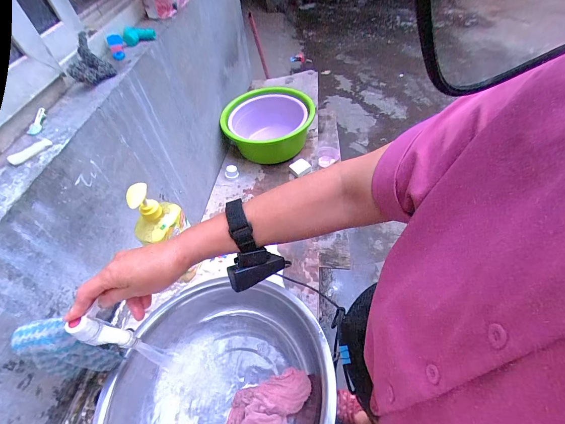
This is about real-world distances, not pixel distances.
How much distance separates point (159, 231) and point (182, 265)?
223 millimetres

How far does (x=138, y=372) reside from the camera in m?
0.502

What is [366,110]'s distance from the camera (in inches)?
104.14

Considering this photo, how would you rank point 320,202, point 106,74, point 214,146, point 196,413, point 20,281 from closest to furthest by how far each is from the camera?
point 320,202
point 20,281
point 196,413
point 106,74
point 214,146

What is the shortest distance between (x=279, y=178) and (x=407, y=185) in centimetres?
105.4

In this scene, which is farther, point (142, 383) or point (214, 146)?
point (214, 146)

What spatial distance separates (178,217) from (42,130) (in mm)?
284

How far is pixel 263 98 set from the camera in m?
1.445

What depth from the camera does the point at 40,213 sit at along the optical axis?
17.51 inches

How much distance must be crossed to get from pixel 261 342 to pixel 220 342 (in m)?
0.083

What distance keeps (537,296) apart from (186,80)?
39.96 inches

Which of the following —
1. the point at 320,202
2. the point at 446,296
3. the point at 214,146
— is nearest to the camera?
the point at 446,296

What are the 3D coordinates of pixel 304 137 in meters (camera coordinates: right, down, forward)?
(0.100, -0.330, 1.266)

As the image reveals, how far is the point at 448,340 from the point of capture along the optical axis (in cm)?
22.0

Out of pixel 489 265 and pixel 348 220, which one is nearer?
pixel 489 265

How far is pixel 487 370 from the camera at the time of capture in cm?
18.7

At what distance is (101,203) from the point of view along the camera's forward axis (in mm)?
577

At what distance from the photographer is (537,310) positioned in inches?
6.27

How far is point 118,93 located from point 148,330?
1.642ft

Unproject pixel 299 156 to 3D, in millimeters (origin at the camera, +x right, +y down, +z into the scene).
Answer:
(82, -261, 1350)

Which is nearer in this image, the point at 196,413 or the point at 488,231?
the point at 488,231

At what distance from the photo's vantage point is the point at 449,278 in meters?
0.225

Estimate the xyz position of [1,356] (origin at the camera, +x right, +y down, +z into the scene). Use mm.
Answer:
(-385, 199, 391)
